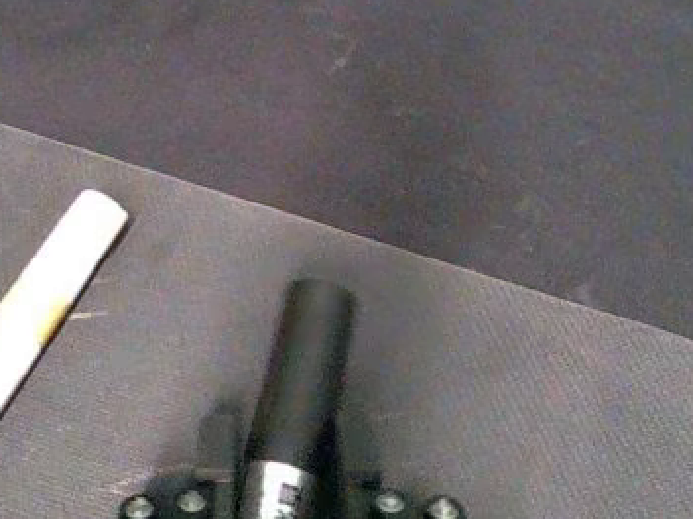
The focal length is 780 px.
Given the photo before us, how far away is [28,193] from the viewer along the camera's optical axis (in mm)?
214

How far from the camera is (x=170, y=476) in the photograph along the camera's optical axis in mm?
182

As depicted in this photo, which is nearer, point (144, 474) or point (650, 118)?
point (144, 474)

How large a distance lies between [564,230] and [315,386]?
0.326 ft

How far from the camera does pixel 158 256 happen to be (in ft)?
0.69

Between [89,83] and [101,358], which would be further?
[89,83]

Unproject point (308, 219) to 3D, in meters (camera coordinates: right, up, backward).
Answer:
(-0.011, 0.012, -0.222)

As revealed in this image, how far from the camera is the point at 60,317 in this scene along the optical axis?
19.3 cm

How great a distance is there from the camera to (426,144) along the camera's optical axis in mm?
240

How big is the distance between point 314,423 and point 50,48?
0.525ft

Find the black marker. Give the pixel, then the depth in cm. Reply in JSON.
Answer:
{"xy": [304, 374], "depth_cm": 16.9}

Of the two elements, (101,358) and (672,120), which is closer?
(101,358)

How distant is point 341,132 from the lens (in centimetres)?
23.9

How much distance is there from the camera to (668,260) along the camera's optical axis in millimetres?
230

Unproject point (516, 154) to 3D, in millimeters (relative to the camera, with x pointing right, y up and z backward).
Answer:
(51, 32, -242)

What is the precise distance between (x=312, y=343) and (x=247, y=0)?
0.14 metres

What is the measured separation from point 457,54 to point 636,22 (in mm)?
67

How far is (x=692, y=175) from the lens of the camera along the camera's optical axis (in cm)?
24.5
